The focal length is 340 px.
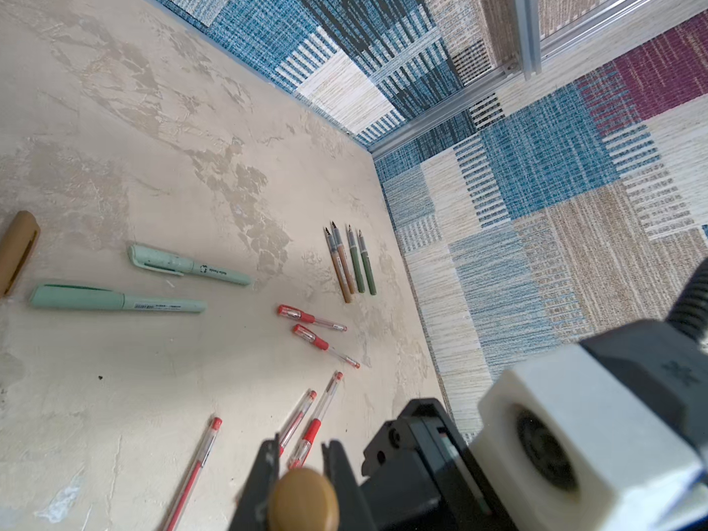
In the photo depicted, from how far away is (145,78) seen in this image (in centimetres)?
33.4

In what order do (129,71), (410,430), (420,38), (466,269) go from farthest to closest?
(466,269), (420,38), (129,71), (410,430)

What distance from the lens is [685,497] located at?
0.076 meters

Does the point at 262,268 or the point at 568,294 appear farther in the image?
the point at 568,294

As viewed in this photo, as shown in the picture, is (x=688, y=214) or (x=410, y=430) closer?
(x=410, y=430)

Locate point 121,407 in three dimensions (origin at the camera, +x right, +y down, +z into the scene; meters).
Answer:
(-0.171, 0.098, 0.226)

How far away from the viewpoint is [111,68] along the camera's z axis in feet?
0.991

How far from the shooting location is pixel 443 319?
88.3 cm

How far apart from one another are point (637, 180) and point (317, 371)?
701 mm

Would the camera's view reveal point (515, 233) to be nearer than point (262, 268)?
No

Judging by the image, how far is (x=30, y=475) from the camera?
0.173 metres

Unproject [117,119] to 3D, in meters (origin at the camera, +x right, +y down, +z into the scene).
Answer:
(-0.225, -0.130, 0.291)

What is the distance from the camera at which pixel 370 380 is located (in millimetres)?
552

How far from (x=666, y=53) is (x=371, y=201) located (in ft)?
1.893

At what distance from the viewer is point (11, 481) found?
16.5 cm

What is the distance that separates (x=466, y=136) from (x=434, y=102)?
11.1cm

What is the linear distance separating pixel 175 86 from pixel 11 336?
0.303 metres

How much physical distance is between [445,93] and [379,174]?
0.788 ft

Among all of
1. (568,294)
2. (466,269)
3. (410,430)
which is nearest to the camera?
(410,430)

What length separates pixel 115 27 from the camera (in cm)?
31.9

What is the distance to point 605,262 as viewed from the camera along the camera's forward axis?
0.745m

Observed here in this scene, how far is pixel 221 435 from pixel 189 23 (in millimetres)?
512

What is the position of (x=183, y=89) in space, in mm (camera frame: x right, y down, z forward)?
(-205, -198, 380)
